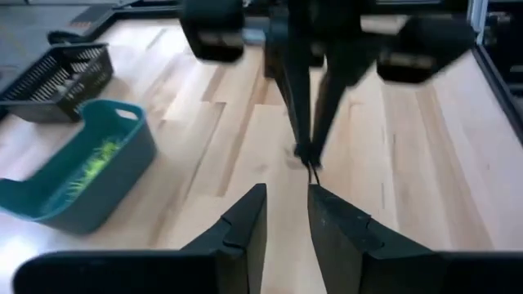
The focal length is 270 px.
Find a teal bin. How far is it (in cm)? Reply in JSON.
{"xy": [100, 147], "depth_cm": 34.9}
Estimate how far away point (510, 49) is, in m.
0.50
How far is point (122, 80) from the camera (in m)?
0.46
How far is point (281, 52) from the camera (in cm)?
16.6
